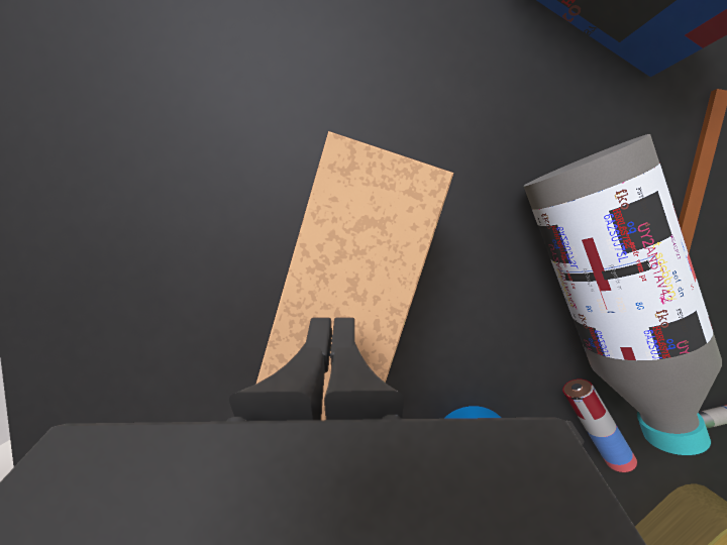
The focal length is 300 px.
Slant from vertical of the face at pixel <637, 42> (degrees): 0
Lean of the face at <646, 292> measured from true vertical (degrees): 67
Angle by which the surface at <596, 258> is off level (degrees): 52
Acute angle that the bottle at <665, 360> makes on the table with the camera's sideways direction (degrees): 66
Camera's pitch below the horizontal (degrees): 84
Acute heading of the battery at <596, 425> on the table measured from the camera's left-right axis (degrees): 57
